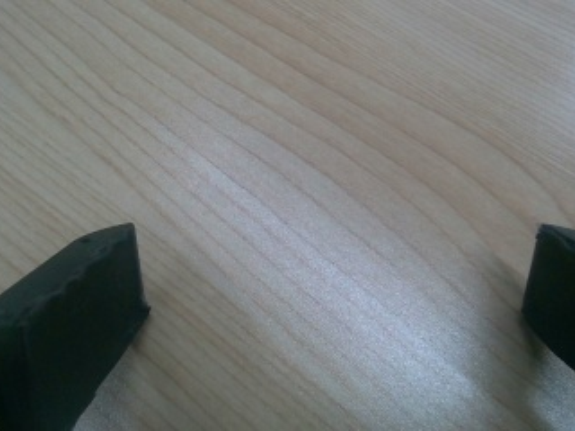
> Is point (119, 250) out past 4 centimetres from the camera? (Y/N)
Y.
> Is the gap between the camera and point (554, 281) smaller than 11 centimetres? (Y/N)
Y.
> Say how far point (358, 354) is from point (547, 164).
About 8.0 centimetres.
> From the camera, how far is point (175, 327)?
About 9.6 centimetres.
